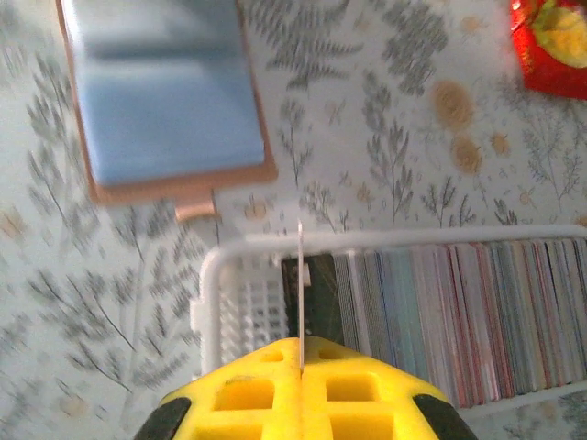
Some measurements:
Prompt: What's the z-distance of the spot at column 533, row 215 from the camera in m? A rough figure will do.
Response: 0.29m.

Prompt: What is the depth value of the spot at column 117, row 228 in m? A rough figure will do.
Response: Estimated at 0.20m.

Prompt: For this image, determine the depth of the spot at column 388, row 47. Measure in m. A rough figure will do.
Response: Depth: 0.27m.

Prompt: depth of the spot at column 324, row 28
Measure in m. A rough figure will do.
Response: Roughly 0.25m from the viewpoint.

